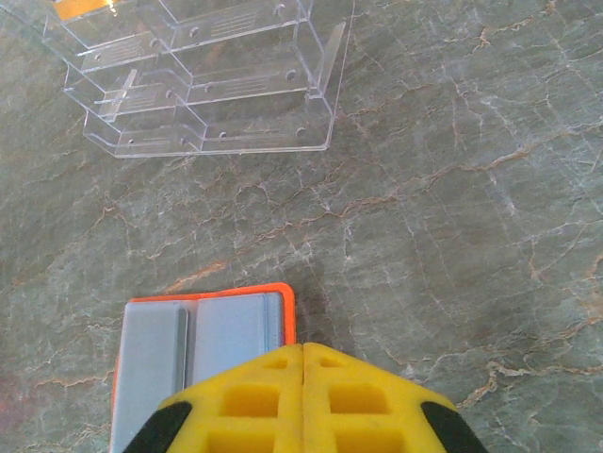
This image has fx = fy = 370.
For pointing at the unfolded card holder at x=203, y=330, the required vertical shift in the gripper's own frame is down.
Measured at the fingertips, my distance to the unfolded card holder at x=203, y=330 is 0.122 m.
